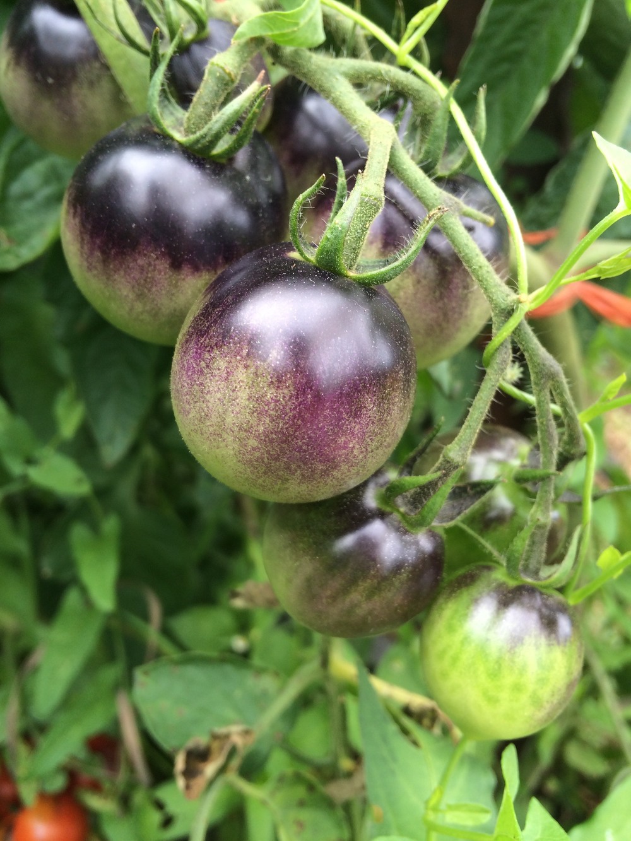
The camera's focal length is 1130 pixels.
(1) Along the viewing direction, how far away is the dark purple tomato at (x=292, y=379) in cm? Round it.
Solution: 19cm
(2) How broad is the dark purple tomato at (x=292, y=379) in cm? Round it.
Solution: 4cm
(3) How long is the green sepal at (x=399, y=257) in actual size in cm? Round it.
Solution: 2cm
